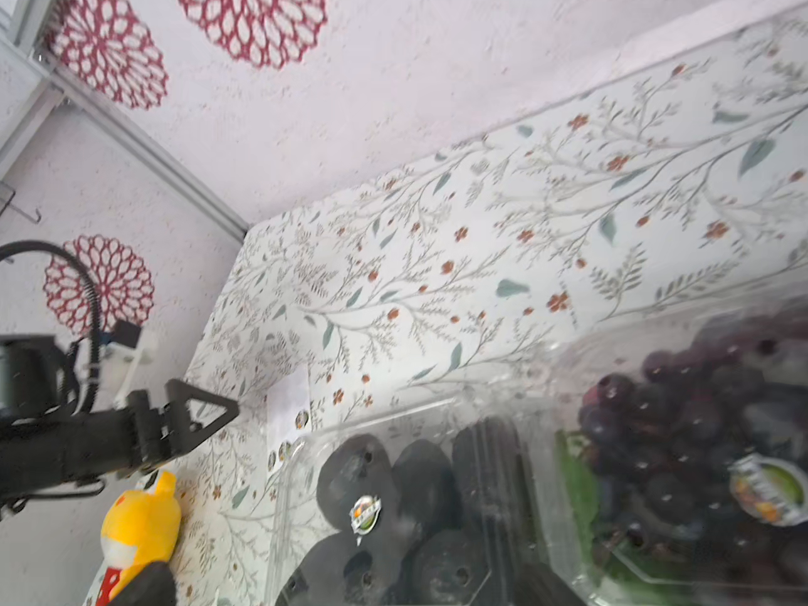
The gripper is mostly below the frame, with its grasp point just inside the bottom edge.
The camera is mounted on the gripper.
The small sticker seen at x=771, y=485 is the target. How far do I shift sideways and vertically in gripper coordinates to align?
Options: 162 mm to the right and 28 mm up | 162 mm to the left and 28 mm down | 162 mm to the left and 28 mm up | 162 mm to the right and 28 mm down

162 mm to the right and 28 mm down

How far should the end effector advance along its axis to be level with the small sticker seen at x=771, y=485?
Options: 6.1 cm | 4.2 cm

6.1 cm

